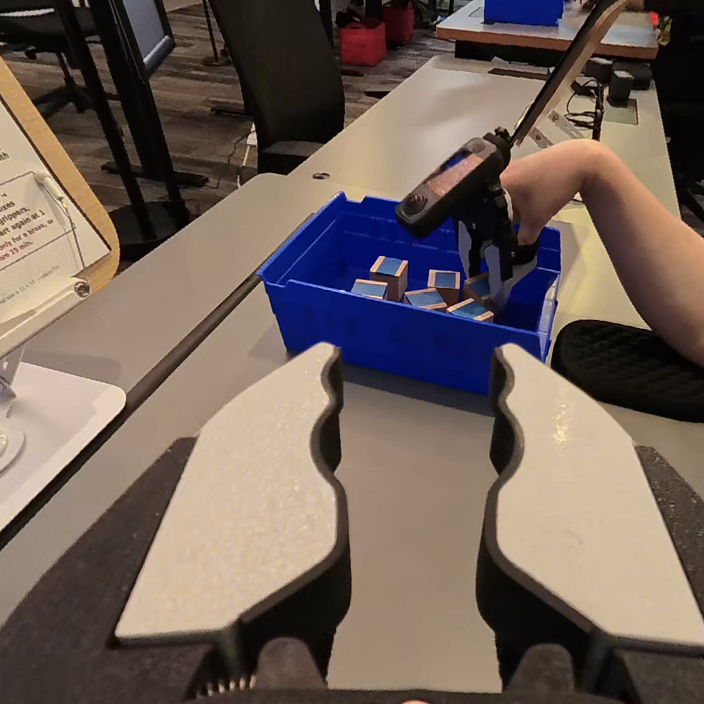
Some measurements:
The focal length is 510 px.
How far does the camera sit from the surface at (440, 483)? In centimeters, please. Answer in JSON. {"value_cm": 43.7}
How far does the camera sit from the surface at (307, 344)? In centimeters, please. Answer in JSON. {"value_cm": 56.8}
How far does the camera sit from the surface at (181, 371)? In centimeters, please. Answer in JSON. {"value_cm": 56.9}
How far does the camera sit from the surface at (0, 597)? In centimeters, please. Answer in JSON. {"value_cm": 38.9}
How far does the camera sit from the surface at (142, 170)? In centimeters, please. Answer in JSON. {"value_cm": 278.1}
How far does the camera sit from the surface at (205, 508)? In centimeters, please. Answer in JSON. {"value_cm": 8.1}
